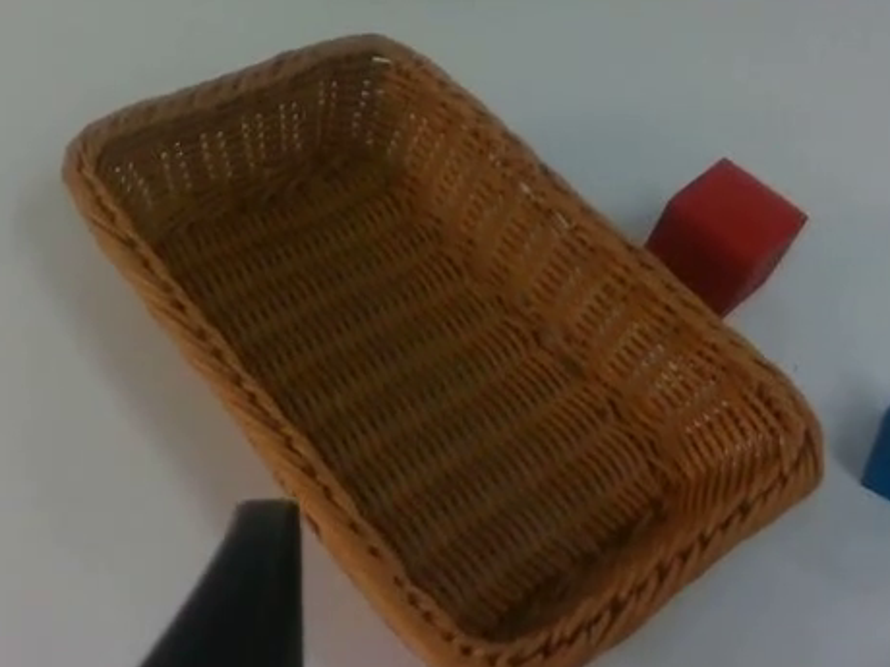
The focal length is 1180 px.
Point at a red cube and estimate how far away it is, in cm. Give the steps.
Location: (728, 229)
Edges: (680, 191), (770, 271)
Apparent size = sqrt((770 - 680)^2 + (271 - 191)^2) = 120 px
Actual size: about 5.5 cm
Depth = focal length * actual size / apparent size = 1180 * 5.5 / 120 = 54.1 cm
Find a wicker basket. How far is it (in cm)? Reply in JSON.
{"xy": [517, 428], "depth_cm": 50.5}
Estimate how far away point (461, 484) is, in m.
0.483
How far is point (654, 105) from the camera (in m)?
0.687
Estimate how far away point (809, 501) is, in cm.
51.7
